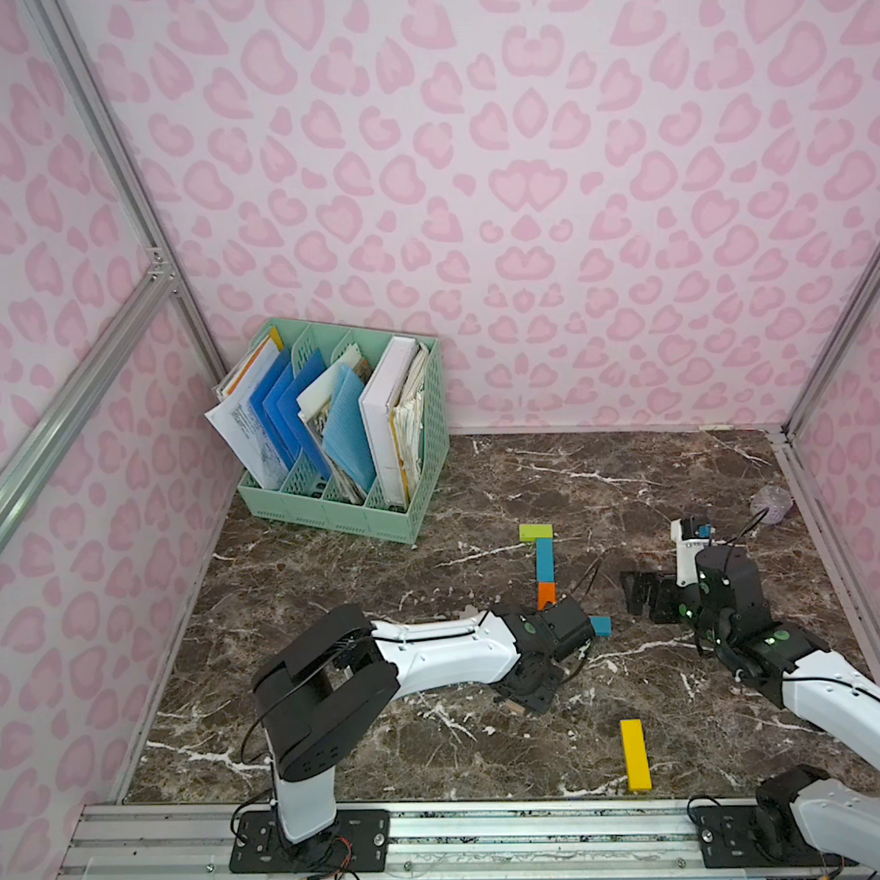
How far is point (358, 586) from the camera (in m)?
1.001
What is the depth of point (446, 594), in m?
0.990
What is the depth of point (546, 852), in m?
0.743
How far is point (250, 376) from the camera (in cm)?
98.3
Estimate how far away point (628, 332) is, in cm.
109.2
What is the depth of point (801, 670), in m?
0.570
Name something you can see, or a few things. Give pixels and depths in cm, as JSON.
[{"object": "yellow building block", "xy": [634, 741], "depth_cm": 82.3}, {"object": "white paper sheets", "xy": [234, 417], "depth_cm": 94.8}, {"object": "green plastic file basket", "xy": [337, 427], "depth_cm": 92.5}, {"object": "blue folders", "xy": [275, 406], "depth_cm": 98.0}, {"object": "white booklets stack", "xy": [390, 397], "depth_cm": 90.7}]
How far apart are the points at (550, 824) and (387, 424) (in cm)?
62.1
